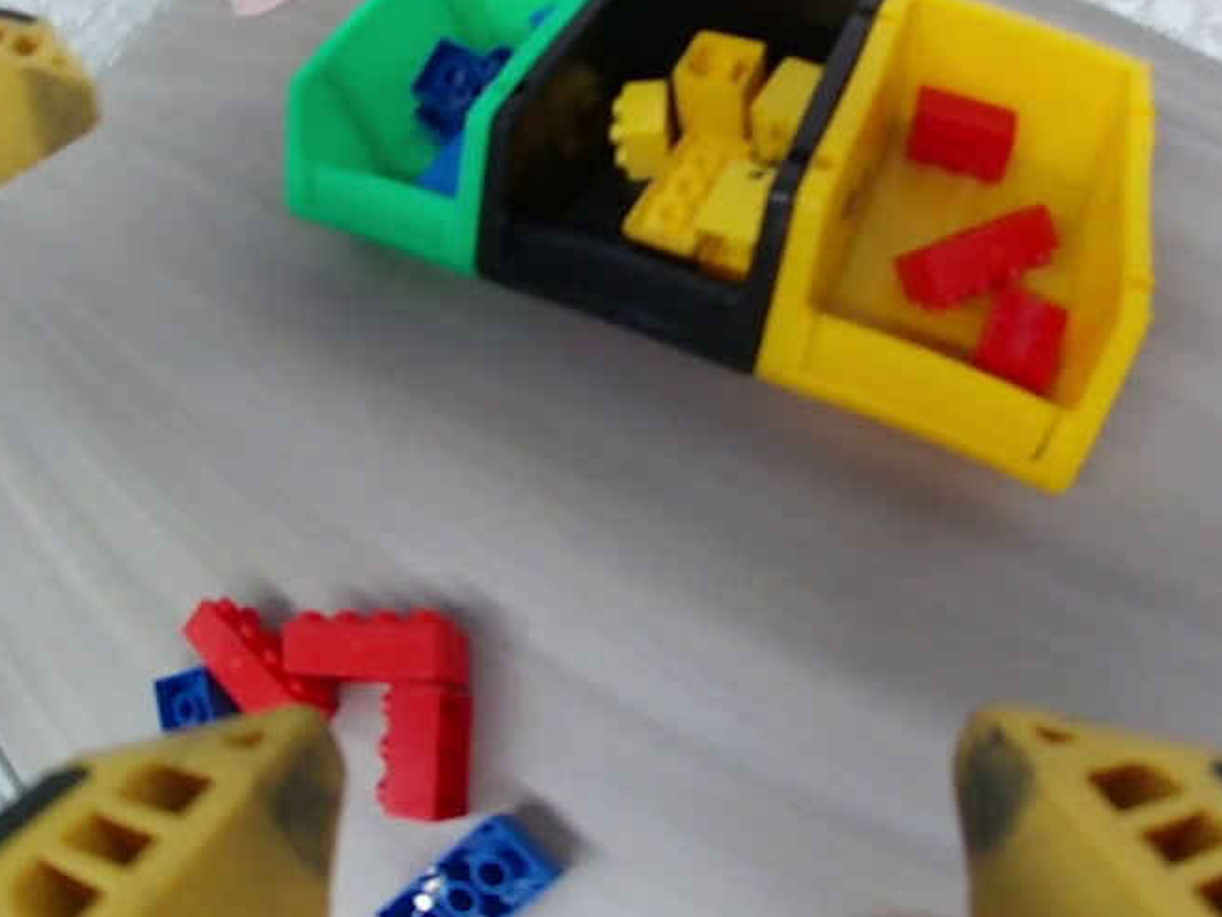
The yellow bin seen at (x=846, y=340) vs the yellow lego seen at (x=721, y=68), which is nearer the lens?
The yellow bin.
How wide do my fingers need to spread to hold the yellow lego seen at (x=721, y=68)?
3.7 cm.
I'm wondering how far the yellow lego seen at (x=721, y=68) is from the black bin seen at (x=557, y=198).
9.4 cm.
